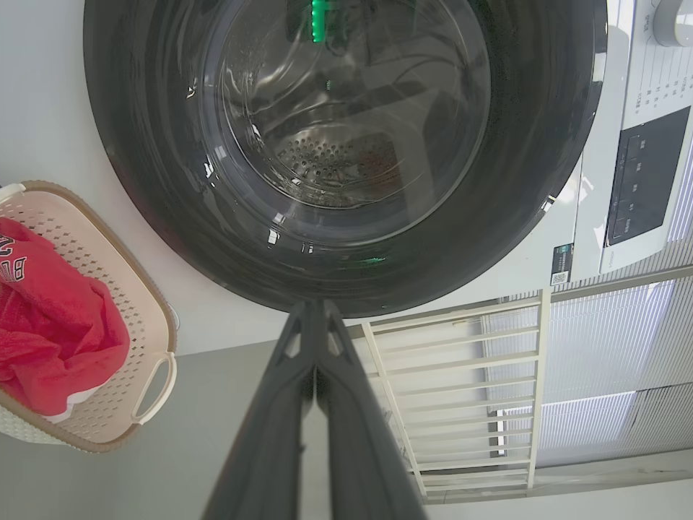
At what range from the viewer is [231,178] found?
1.422 feet

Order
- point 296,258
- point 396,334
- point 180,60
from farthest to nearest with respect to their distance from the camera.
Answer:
point 396,334 → point 296,258 → point 180,60

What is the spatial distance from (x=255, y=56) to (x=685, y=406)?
11.111 feet

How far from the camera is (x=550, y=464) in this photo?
9.512ft

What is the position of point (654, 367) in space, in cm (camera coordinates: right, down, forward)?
(189.0, 66.4, 220.1)

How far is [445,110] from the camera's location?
0.396m

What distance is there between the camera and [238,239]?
43.1 centimetres

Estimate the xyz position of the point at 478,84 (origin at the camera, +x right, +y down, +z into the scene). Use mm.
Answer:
(132, -175, 367)

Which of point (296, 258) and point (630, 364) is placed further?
point (630, 364)

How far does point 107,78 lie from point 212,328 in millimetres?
374

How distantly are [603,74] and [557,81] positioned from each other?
0.119 ft

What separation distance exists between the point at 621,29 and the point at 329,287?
0.395 metres

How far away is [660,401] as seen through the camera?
239.0cm

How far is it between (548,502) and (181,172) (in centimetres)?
355.6

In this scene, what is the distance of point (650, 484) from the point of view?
261.8 centimetres

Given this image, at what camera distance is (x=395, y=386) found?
2106 millimetres

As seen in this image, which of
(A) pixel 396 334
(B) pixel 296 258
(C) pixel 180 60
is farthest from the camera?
(A) pixel 396 334

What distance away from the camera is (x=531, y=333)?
180.3 cm

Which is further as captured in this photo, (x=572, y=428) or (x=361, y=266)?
(x=572, y=428)

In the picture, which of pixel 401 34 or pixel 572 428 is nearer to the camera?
pixel 401 34

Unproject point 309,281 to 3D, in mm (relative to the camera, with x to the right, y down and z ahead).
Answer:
(-46, 29, 458)

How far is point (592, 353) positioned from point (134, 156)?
2503 mm

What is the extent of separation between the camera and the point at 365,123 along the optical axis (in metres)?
0.424
